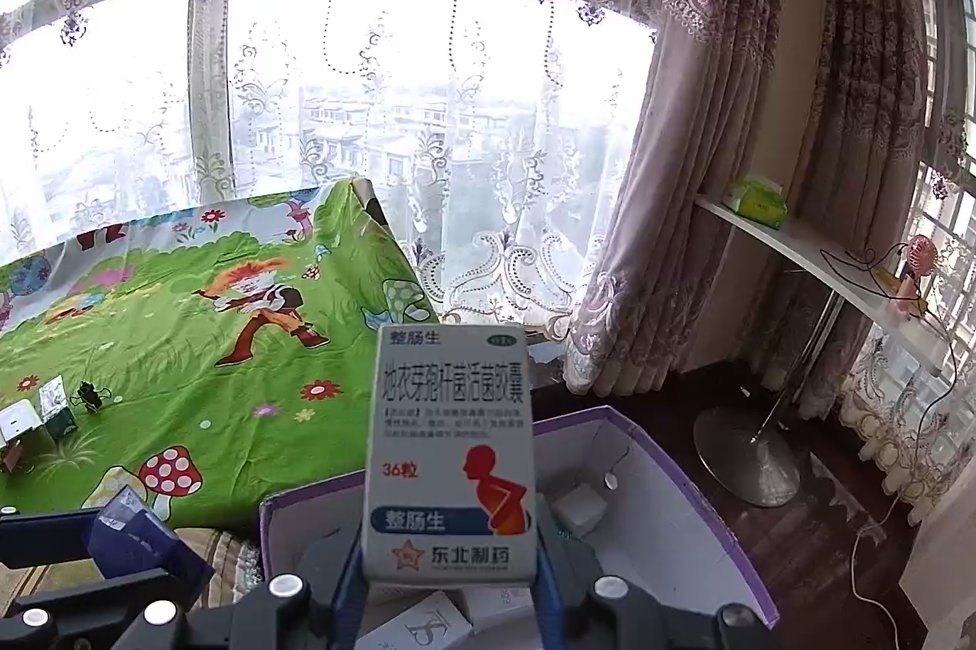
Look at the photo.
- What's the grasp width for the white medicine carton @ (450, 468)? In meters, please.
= 0.039
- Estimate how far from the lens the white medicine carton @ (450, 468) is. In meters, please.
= 0.101
